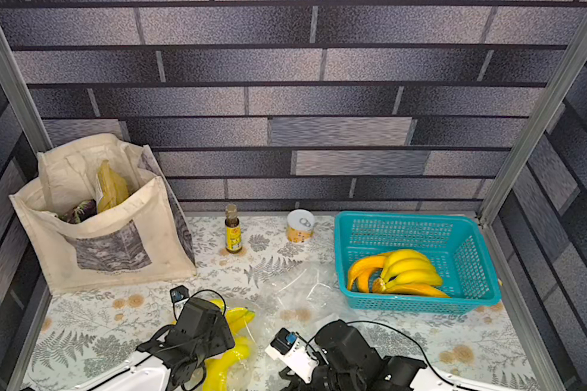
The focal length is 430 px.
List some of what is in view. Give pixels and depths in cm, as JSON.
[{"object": "beige canvas tote bag", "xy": [144, 236], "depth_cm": 93.8}, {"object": "small yellow tin can", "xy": [299, 225], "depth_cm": 114.2}, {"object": "yellow item in tote", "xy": [114, 188], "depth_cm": 95.9}, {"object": "small brown sauce bottle", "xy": [234, 233], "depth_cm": 109.2}]
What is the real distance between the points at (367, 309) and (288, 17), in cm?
65.7
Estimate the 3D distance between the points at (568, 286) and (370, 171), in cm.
52.7
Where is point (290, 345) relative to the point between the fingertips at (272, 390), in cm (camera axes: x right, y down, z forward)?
2.8, -10.1, -8.7
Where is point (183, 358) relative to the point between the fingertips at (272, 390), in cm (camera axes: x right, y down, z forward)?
-14.0, -9.3, -14.1
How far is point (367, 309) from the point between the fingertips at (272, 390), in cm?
34.4
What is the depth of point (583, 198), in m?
0.897
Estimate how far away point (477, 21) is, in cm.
87.8
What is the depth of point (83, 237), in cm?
86.5
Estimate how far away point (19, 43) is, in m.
0.897
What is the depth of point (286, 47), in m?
0.919
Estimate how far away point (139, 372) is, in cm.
58.6
